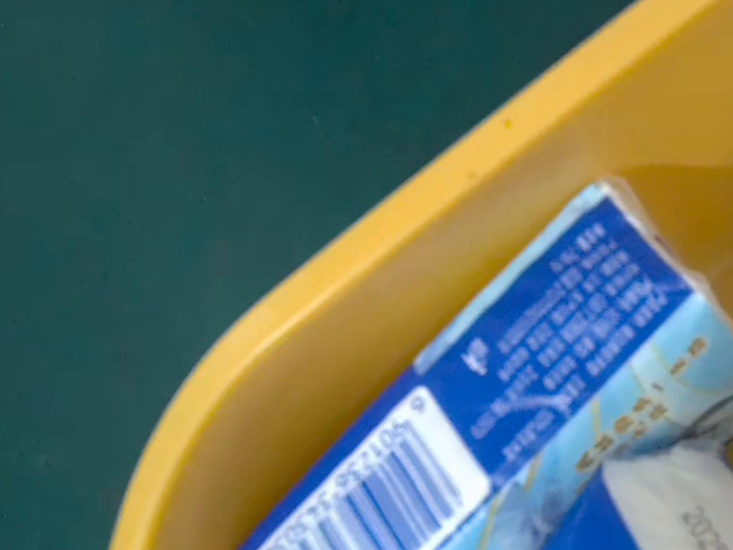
Input: farther from camera: the spot at pixel (51, 489) or the spot at pixel (643, 530)?
Output: The spot at pixel (51, 489)
Input: is the spot at pixel (661, 66) further away than 13 cm from cam
Reply YES or NO.
Output: NO
Input: What distance is there between the spot at pixel (322, 489) and the spot at pixel (672, 177)? [cm]
Output: 6.8 cm
Input: How far does the spot at pixel (400, 27) lie from the point of view of this shot? [cm]
Output: 19.7 cm
Input: At what distance from the camera does the spot at pixel (672, 177) appear? [cm]
Output: 11.4 cm
Input: I'd like to know which is nearer the camera: the spot at pixel (322, 489) or the spot at pixel (599, 525).
Output: The spot at pixel (599, 525)
